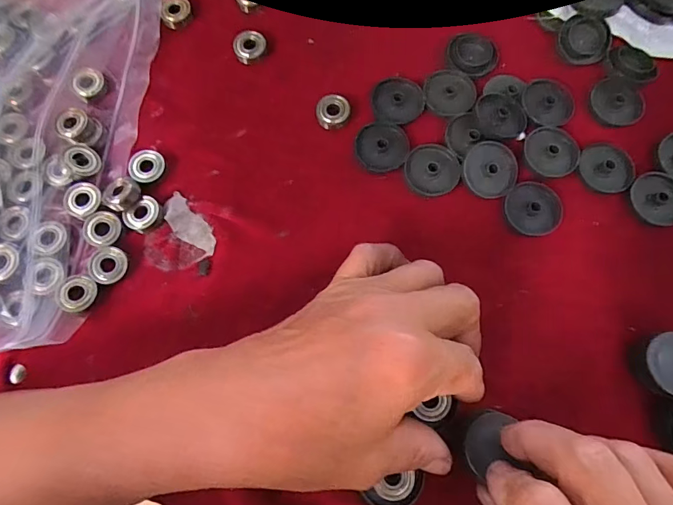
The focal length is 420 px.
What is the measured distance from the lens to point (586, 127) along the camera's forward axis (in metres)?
0.26

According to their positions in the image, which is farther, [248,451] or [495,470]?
[495,470]

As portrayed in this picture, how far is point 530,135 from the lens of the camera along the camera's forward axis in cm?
26.3

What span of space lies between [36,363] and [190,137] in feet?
0.52

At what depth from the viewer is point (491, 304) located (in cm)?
24.2

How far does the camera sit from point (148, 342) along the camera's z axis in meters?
0.23

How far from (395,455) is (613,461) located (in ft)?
0.26

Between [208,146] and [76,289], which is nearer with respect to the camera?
[76,289]

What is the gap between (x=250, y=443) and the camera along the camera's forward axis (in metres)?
0.14

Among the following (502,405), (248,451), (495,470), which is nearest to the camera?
(248,451)

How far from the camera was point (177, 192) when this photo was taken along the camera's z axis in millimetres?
257

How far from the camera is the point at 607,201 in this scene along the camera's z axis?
0.25 meters

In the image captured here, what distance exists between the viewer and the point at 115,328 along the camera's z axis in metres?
0.23

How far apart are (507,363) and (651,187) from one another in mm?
139

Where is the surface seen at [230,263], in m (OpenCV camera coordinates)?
(-0.062, 0.006, 0.248)

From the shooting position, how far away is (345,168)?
0.858 feet

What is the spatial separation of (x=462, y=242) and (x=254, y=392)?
155 mm

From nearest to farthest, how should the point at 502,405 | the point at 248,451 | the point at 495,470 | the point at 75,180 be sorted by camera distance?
1. the point at 248,451
2. the point at 495,470
3. the point at 502,405
4. the point at 75,180

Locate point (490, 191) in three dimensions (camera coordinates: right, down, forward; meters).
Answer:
(0.093, -0.037, 0.254)

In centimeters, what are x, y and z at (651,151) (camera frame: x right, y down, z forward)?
(19.5, -6.2, 26.0)

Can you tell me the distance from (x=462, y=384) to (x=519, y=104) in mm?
185

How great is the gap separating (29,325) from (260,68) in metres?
0.20
